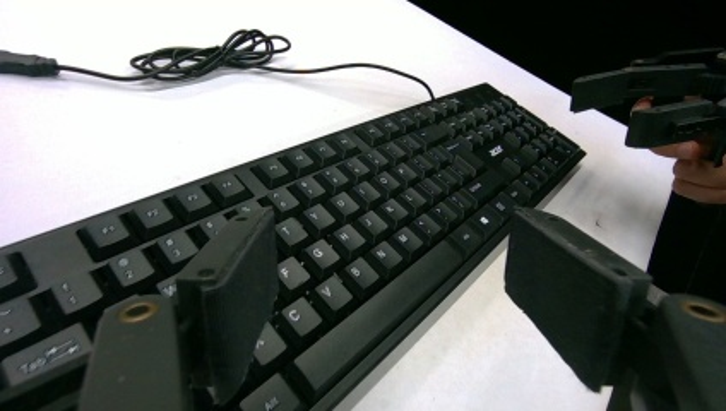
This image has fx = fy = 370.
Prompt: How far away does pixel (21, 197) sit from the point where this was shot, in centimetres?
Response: Pixel (21, 197) sits about 18.1 cm away.

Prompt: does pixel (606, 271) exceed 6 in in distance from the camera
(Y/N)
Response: N

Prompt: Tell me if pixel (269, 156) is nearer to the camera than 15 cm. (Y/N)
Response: N

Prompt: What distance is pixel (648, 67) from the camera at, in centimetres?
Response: Its depth is about 27.5 cm.

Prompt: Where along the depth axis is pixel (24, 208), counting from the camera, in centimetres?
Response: I'd estimate 17.7 cm.

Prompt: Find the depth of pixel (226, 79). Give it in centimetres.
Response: It's about 30.2 cm away.

